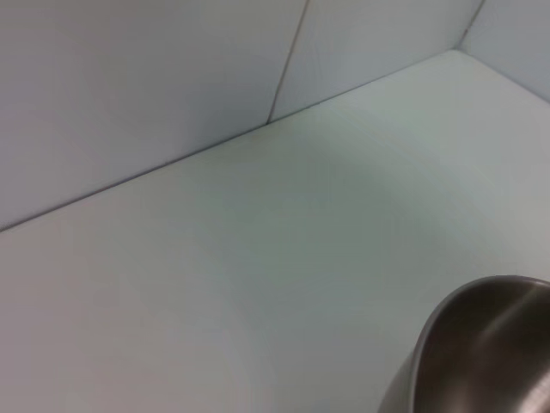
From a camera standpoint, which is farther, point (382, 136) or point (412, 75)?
point (412, 75)

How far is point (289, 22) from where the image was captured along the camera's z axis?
1.336ft

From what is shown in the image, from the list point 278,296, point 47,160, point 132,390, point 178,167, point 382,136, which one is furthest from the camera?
point 382,136

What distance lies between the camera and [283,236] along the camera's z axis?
15.41 inches

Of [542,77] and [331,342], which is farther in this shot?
[542,77]

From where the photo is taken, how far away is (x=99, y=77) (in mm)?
304

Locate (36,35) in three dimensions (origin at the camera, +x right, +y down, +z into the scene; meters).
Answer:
(-0.114, -0.085, 0.258)

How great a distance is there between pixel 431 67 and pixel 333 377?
483 millimetres

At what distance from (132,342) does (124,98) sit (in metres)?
0.149

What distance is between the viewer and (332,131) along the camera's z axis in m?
0.508

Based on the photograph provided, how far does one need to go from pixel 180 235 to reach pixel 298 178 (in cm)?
12.5

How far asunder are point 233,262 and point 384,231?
5.39 inches

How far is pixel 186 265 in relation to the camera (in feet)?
1.142

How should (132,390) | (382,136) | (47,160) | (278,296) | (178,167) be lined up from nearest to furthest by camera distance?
(132,390), (47,160), (278,296), (178,167), (382,136)

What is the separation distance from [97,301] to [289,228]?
15.1cm

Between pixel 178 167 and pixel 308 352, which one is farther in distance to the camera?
pixel 178 167

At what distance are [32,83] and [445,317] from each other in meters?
0.247

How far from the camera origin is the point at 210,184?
16.09 inches

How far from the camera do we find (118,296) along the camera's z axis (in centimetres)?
31.8

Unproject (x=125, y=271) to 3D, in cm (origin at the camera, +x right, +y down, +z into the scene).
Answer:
(-9.1, 4.0, 33.2)

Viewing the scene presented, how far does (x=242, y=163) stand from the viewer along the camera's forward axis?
17.24 inches

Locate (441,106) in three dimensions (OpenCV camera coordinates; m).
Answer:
(0.198, -0.118, 0.605)

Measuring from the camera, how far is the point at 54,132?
307 millimetres
